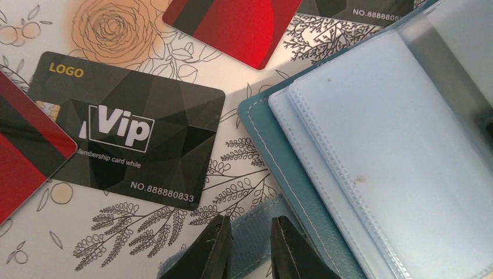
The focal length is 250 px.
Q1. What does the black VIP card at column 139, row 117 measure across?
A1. approx. 0.074 m

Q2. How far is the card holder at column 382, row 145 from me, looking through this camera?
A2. approx. 0.096 m

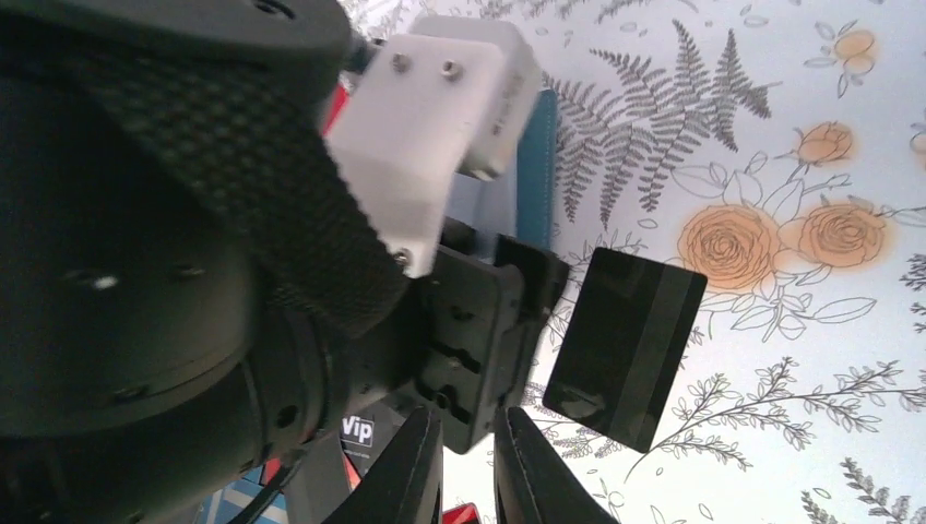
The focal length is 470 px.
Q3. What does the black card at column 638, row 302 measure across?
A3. approx. 0.052 m

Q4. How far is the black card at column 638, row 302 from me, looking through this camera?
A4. approx. 0.222 m

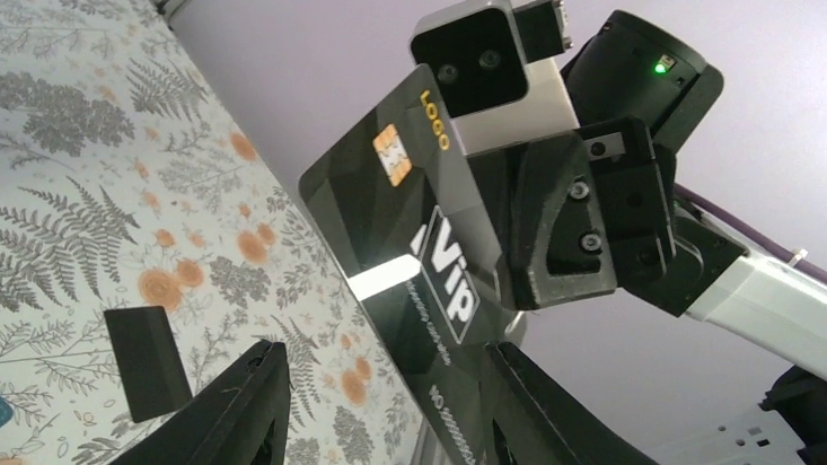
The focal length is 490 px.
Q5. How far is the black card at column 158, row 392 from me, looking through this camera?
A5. approx. 0.356 m

